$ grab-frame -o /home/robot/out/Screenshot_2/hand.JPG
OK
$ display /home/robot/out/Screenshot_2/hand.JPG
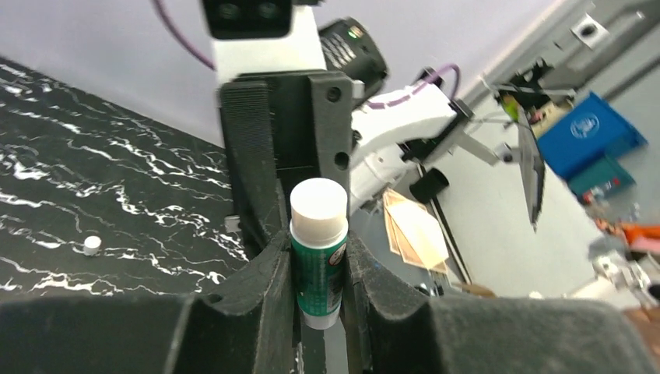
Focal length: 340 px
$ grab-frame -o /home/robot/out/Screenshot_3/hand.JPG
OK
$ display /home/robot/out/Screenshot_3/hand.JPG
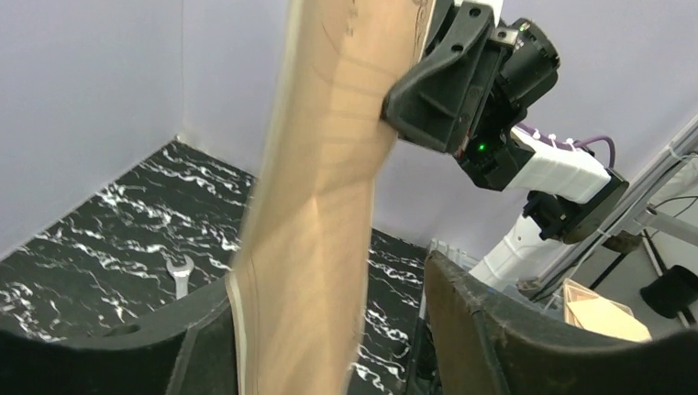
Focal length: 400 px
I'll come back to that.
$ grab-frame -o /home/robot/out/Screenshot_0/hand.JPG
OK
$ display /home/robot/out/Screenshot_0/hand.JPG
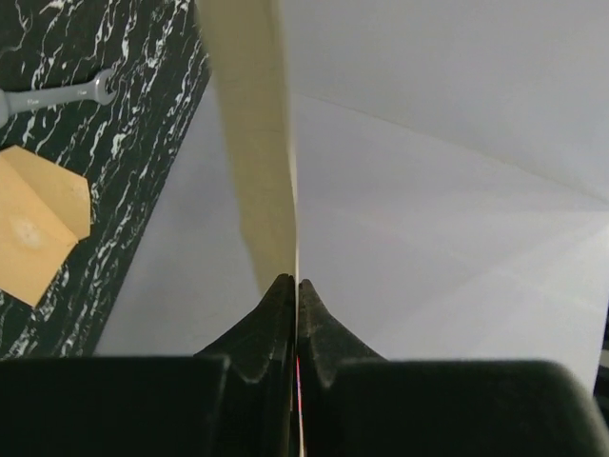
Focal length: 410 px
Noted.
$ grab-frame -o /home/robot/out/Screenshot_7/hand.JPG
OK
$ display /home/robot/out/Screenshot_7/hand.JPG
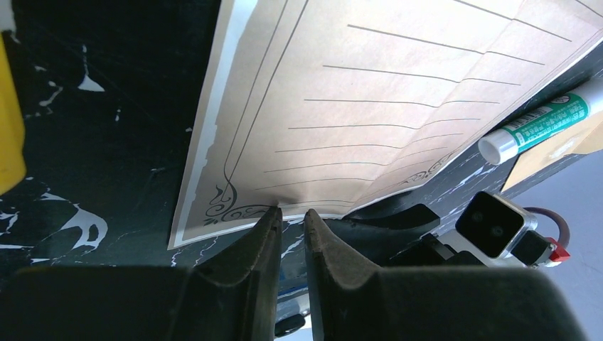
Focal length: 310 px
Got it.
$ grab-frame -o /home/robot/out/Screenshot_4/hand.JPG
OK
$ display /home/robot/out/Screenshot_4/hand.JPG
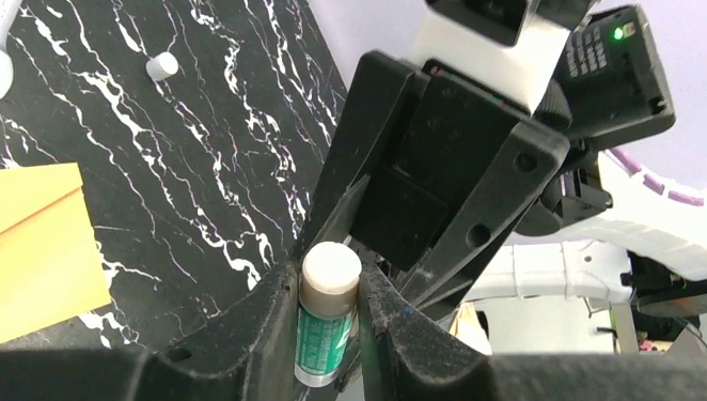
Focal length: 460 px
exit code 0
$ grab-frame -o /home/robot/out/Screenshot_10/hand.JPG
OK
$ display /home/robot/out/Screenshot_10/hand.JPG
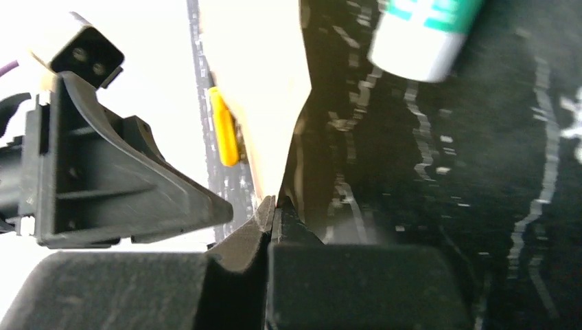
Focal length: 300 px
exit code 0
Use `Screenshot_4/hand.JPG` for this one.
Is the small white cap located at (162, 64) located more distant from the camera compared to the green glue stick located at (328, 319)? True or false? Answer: True.
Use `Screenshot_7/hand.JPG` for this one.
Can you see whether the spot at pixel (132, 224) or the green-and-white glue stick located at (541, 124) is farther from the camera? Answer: The green-and-white glue stick located at (541, 124).
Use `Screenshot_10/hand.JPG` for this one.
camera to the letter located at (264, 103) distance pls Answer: 20.6 centimetres.
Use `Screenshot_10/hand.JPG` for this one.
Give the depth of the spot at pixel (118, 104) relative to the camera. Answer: 50.5 centimetres.
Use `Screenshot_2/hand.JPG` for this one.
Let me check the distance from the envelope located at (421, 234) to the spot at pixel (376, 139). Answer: 71.6 centimetres.
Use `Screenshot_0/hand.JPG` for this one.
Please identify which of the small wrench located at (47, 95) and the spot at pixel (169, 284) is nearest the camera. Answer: The small wrench located at (47, 95).
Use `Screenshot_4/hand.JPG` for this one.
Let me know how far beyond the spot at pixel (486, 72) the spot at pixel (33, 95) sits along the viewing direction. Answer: 14.3 centimetres.
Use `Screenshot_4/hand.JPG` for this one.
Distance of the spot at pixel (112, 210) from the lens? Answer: 36.2 centimetres.
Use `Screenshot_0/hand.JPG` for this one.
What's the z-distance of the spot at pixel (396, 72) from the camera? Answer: 75.2 centimetres.
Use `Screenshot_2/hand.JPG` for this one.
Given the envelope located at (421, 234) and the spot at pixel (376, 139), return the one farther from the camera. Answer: The envelope located at (421, 234).
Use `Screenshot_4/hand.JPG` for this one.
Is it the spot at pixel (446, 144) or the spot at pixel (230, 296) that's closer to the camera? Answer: The spot at pixel (446, 144).
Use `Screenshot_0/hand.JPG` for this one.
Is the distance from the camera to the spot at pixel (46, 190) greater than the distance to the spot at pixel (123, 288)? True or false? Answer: False.
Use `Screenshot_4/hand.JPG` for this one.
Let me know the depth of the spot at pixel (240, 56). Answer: 53.5 centimetres.
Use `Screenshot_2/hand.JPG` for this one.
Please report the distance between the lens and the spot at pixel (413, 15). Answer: 65.2 centimetres.
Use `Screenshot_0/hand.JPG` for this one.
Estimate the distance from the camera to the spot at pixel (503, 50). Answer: 61.5 centimetres.
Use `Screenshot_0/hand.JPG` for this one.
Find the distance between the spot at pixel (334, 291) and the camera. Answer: 87.3 centimetres.
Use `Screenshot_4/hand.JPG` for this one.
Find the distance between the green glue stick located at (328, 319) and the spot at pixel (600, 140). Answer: 20.1 centimetres.
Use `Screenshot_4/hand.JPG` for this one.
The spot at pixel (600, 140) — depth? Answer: 25.9 centimetres.
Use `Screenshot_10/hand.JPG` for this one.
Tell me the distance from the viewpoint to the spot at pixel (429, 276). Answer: 3.2 centimetres.
